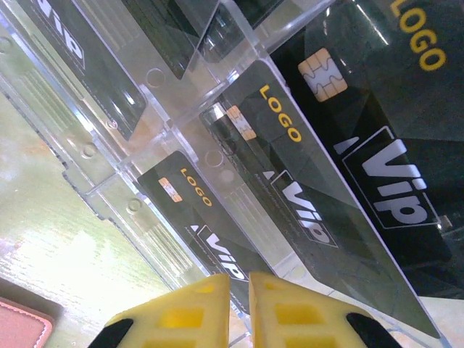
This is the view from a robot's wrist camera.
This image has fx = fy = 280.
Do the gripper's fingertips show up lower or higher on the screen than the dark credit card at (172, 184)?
lower
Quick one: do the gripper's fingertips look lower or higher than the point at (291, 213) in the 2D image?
lower
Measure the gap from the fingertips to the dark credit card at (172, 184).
about 4.2 cm
